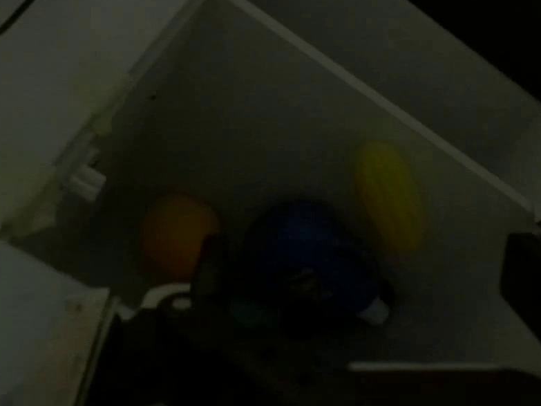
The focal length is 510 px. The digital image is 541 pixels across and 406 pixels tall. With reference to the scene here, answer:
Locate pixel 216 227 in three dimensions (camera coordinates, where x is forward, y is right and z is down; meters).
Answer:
(0.402, -0.043, 0.020)

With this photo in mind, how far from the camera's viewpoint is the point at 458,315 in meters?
0.348

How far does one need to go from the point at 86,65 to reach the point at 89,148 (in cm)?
3.3

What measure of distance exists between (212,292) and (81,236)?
0.339 meters

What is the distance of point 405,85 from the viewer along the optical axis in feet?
1.253

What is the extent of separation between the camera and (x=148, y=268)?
1.328 ft

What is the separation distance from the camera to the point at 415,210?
0.323 meters

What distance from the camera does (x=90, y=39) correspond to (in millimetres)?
203

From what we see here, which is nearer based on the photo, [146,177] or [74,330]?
[74,330]

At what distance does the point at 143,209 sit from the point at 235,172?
11.4 cm

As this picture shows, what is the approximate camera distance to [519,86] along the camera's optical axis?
36.7 cm

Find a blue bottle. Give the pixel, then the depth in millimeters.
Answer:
[295,232], 350 millimeters

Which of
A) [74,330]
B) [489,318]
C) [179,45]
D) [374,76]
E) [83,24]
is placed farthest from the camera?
[374,76]

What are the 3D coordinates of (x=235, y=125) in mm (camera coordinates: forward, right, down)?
(334, -23, -51)

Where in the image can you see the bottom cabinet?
[264, 97]

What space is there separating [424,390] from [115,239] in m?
0.383

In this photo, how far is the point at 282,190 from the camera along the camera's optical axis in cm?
36.4

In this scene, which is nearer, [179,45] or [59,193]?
[59,193]

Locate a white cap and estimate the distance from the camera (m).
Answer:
(374, 312), 0.390 m

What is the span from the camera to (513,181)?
1.167ft
